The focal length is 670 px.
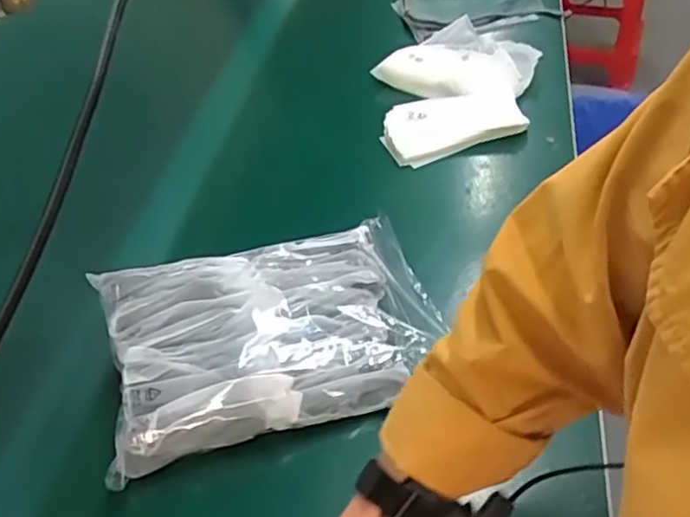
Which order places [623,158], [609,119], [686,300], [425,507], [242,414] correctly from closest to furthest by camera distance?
[686,300] < [623,158] < [425,507] < [242,414] < [609,119]

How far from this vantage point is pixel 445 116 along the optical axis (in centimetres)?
89.1

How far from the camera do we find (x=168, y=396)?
21.97 inches

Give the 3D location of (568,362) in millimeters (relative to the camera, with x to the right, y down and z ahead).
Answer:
(127, 59, 382)

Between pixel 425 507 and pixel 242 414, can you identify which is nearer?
pixel 425 507

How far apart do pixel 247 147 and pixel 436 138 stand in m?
0.385

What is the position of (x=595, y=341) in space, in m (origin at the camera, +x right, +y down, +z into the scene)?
(0.124, 0.041, 0.332)

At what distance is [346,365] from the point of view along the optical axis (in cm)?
59.9

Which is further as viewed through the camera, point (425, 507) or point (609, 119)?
point (609, 119)

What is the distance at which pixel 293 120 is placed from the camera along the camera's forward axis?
1.136m

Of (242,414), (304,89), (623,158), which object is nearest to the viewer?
(623,158)

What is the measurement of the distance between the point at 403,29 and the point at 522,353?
0.923m

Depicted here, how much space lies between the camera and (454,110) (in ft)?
2.950

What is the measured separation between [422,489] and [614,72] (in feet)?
6.502

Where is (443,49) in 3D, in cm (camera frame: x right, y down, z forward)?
(14.4, -30.5, 98.0)

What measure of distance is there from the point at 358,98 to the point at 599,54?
1.218 metres

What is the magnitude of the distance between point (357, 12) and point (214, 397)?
817 millimetres

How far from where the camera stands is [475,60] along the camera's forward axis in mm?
956

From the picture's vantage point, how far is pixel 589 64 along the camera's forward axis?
2.045 metres

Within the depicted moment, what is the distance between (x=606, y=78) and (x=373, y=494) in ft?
6.323

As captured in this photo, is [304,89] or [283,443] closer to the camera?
[283,443]

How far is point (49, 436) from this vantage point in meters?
0.656

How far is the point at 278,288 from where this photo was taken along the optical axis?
2.129ft
